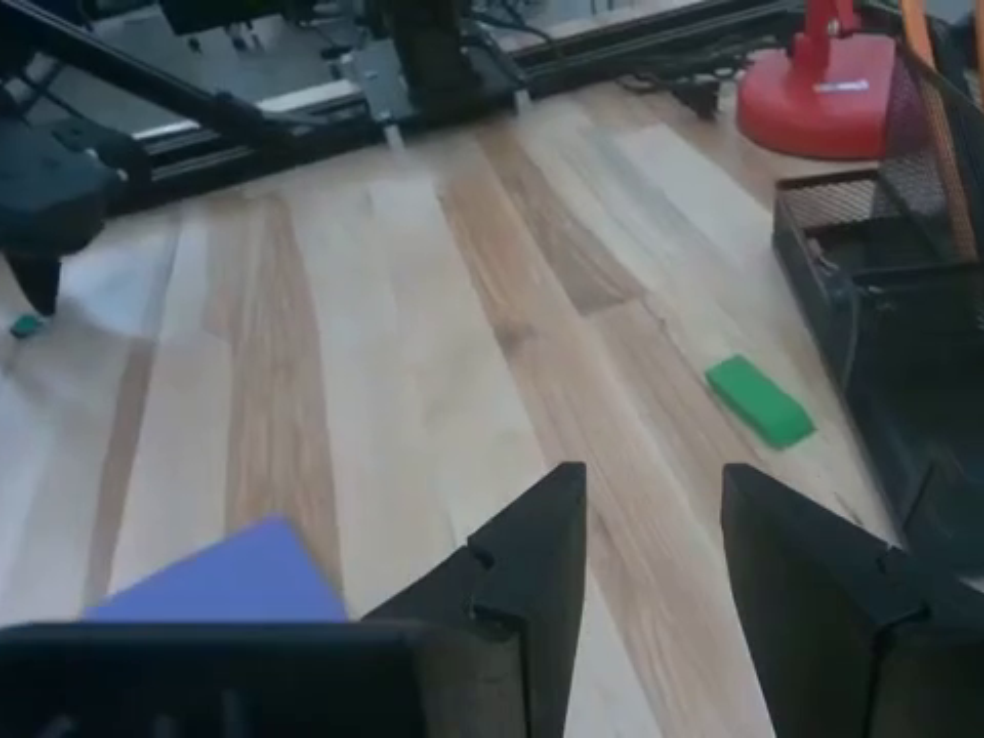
Q: whats the distance to the green eraser at pixel (769, 411) from the gripper fingers
I need it in cm.
A: 17 centimetres
